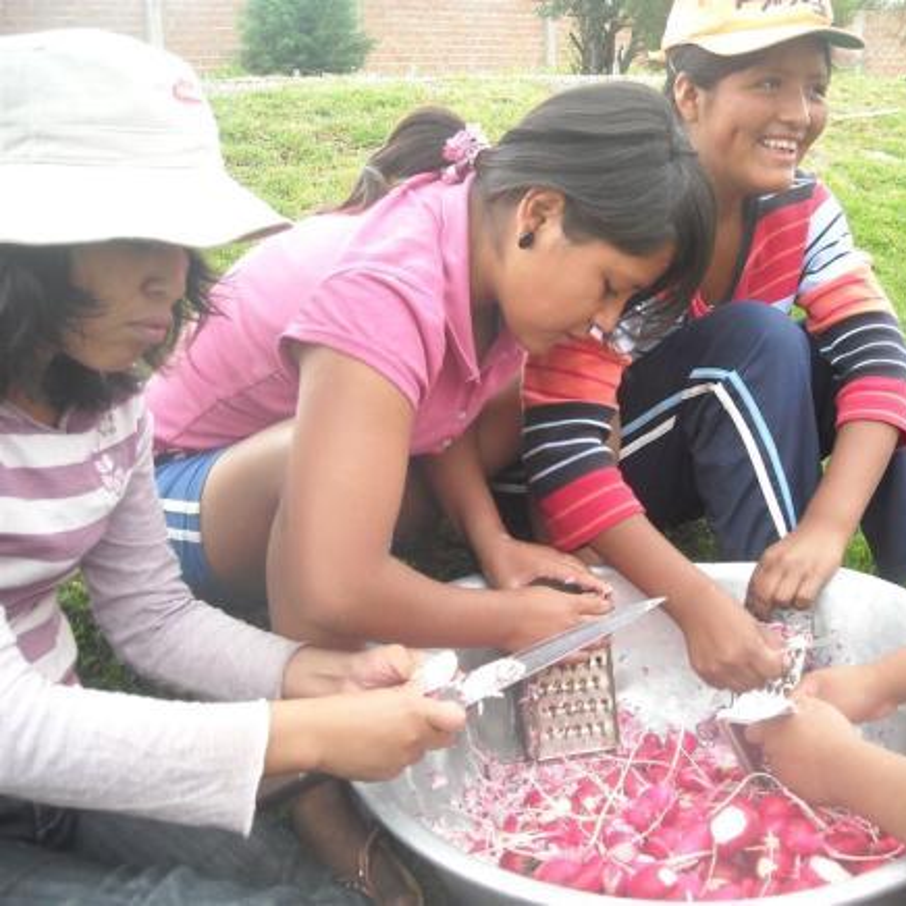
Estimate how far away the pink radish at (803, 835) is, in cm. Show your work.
Endpoints: (779, 837), (822, 837)
Actual size ≈ 4.5 cm
Size in pixels = 822 − 779 = 43 px
Focal length ≈ 1300 px
Distance = focal length × actual size / size in pixels = 1300 × 4.5 / 43 = 136.0 cm
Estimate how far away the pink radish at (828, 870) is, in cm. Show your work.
Endpoints: (812, 857), (843, 882)
Actual size ≈ 3.9 cm
Size in pixels = √((843 − 812)² + (882 − 857)²) = 40 px
Distance = focal length × actual size / size in pixels = 1300 × 3.9 / 40 = 126.8 cm
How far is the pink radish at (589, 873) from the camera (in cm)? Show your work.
Endpoints: (567, 882), (605, 882)
Actual size ≈ 3.6 cm
Size in pixels = 605 − 567 = 38 px
Distance = focal length × actual size / size in pixels = 1300 × 3.6 / 38 = 123.2 cm
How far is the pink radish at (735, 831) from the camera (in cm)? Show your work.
Endpoints: (735, 800), (735, 853)
Actual size ≈ 5.5 cm
Size in pixels = 853 − 800 = 53 px
Distance = focal length × actual size / size in pixels = 1300 × 5.5 / 53 = 134.9 cm
